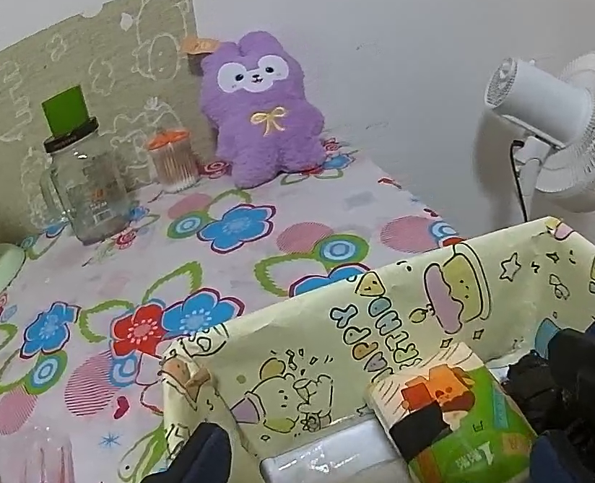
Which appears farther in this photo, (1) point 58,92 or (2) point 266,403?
(1) point 58,92

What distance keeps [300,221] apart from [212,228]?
0.317ft

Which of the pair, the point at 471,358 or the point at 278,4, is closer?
the point at 471,358

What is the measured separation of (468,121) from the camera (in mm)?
755

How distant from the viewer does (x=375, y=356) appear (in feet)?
0.638

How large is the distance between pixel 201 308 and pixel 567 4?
857mm

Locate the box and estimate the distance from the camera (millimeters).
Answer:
[344,312], 181 millimeters

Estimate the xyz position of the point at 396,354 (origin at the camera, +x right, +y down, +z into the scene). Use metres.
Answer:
(0.046, 0.052, 0.199)

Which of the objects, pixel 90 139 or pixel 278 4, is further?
pixel 278 4

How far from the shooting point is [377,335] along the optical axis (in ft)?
0.624

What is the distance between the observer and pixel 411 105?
71.4 centimetres

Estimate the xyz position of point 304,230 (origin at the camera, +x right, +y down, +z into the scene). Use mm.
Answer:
(6, -10, 425)

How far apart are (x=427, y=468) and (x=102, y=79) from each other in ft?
2.043

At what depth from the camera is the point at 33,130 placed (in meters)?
0.561

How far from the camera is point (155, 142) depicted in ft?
1.750

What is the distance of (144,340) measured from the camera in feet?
1.109

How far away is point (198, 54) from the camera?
58.8 centimetres

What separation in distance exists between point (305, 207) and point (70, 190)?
0.283m
